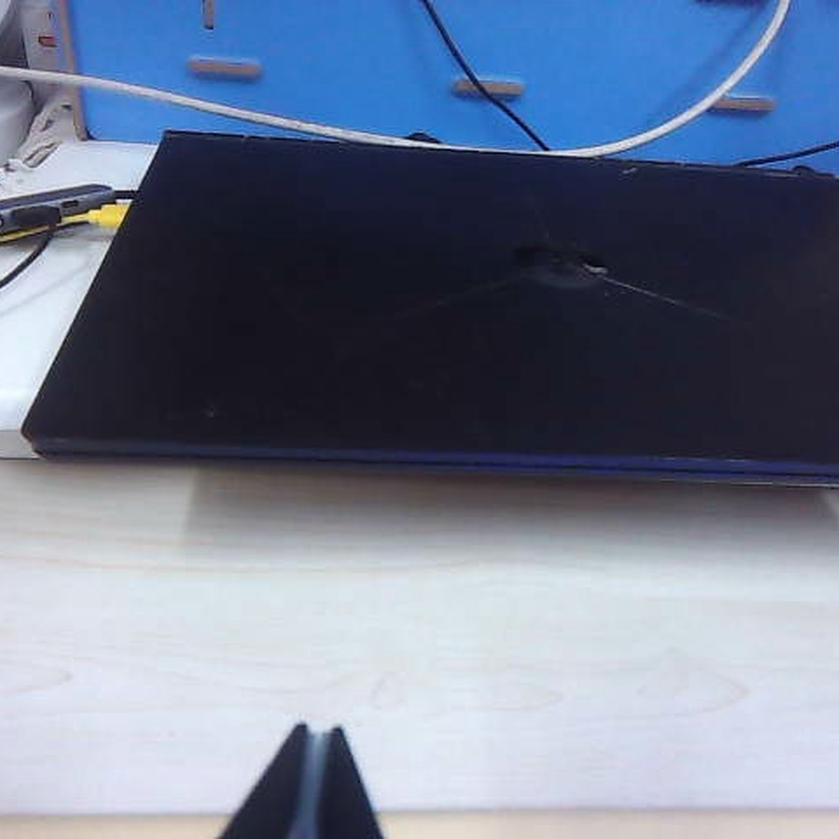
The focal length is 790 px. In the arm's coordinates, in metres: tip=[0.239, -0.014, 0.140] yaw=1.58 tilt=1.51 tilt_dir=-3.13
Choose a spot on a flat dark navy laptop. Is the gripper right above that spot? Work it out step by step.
Flat dark navy laptop: at (486, 315)
Where the gripper would land: below the image
Error right in the image ~ 0.042 m
Error up in the image ~ 0.209 m
Image right, in the arm's axes = (cos(yaw), sin(yaw)) = (cos(1.58), sin(1.58)) = (-0.009, 1.000)
Image up, in the arm's axes = (-sin(yaw), cos(yaw)) = (-1.000, -0.009)
Move = error right * image right + error up * image up = 0.042 * (-0.009, 1.000) + 0.209 * (-1.000, -0.009) = (-0.209, 0.040) m
New position = tip + move = (0.239, -0.014) + (-0.209, 0.040) = (0.030, 0.026) m
Distance to move = sqrt((-0.209)**2 + 0.040**2) = 0.213 m
Lined up (within 0.02 m)? 0.213 >= 0.02, so no
